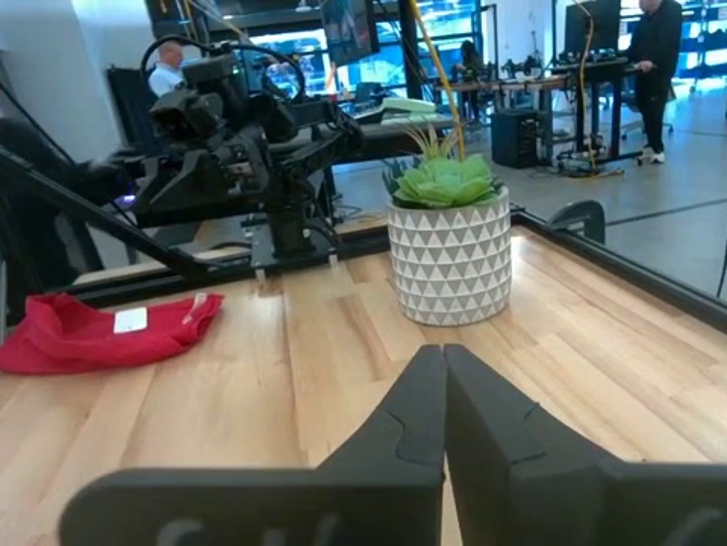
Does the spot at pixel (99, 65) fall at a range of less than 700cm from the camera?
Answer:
Yes
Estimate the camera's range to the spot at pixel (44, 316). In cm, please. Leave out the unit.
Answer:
53.9
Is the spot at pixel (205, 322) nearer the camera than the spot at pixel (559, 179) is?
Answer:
Yes
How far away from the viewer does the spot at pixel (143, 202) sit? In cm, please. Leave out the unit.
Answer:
52.6
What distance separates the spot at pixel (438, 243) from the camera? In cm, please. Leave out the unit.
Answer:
47.4
